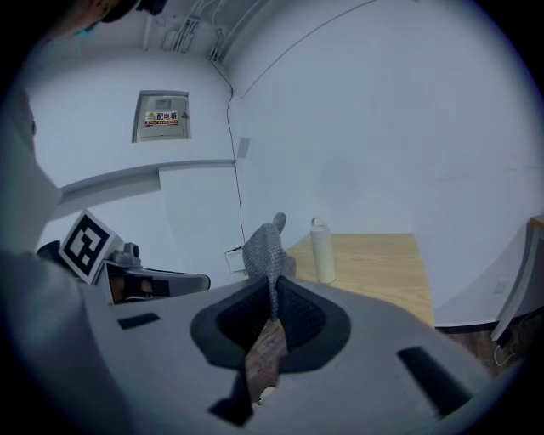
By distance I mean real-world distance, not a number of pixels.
dist the spot at [216, 194] to the spot at [240, 183] ... 27.0 cm
estimated depth of the spot at [240, 183] ... 119.7 cm
depth reading for the spot at [185, 114] ... 83.1 cm
closer one (the spot at [348, 132], the spot at [248, 101]) ... the spot at [348, 132]
sensor-to-spot at [191, 134] distance ... 85.3 cm
